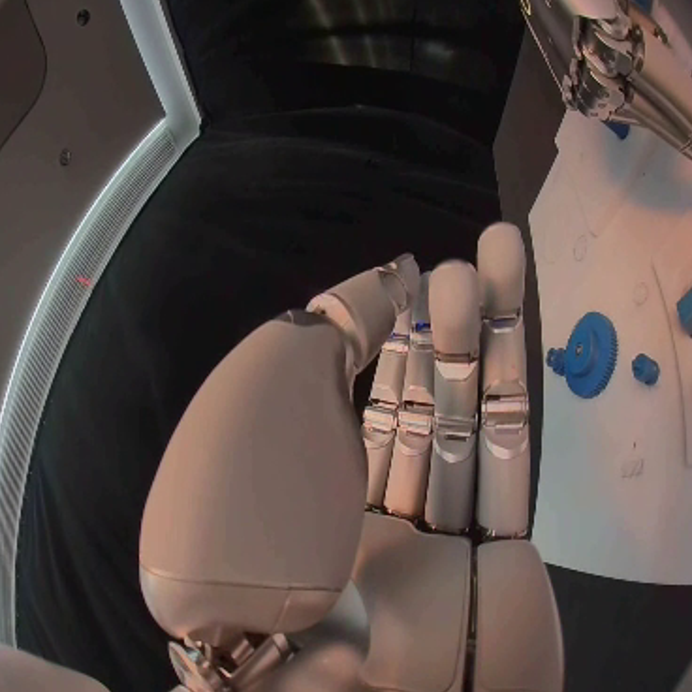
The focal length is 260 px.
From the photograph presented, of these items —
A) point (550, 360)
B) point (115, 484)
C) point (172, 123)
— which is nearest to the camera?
point (550, 360)

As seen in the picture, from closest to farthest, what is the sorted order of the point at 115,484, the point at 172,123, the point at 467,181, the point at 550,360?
the point at 550,360, the point at 115,484, the point at 467,181, the point at 172,123

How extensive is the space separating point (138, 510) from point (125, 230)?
1.026m

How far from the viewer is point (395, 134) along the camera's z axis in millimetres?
849

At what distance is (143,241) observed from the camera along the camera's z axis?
83.9 cm

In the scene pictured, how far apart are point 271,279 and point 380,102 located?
74.4 cm

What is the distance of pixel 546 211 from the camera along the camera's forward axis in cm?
29.7

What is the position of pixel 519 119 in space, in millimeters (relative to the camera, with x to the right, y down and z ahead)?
(390, -408, 412)

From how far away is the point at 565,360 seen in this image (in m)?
0.196

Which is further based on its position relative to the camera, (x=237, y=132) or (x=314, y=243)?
(x=237, y=132)

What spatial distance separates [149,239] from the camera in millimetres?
838

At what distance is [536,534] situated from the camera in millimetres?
186

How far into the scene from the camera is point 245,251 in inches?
29.30

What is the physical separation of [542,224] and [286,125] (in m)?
1.083

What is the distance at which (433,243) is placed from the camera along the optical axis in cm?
69.6

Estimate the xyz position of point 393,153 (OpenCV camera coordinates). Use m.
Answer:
(0.177, -0.561, 0.826)

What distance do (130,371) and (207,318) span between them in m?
0.309

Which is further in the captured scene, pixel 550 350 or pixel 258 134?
pixel 258 134

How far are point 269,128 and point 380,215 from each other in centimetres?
70.3

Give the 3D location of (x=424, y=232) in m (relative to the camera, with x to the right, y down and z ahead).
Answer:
(0.231, -0.270, 0.712)

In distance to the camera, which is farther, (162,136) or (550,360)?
(162,136)

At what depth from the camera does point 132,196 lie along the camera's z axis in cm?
90.3

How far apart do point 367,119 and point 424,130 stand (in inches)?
9.11
